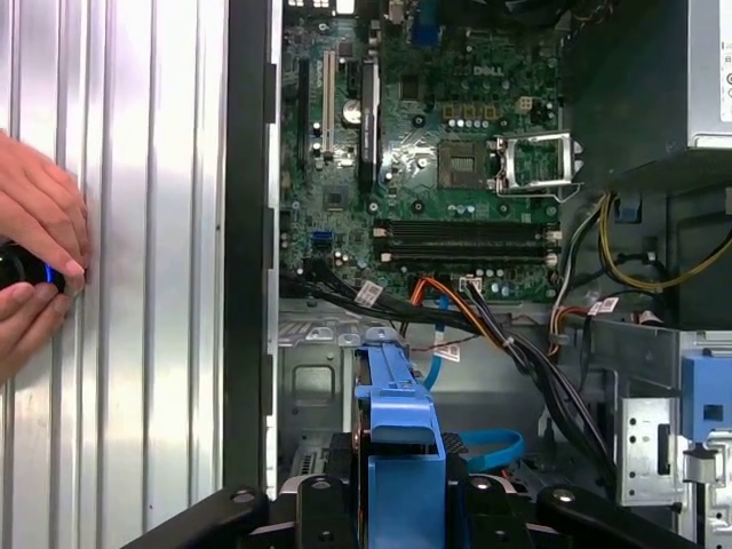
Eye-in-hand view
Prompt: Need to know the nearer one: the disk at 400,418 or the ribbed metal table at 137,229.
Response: The disk

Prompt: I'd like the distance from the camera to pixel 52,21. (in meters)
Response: 0.400 meters

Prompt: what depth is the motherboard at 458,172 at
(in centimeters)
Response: 39.5 centimeters

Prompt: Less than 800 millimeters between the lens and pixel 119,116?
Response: Yes

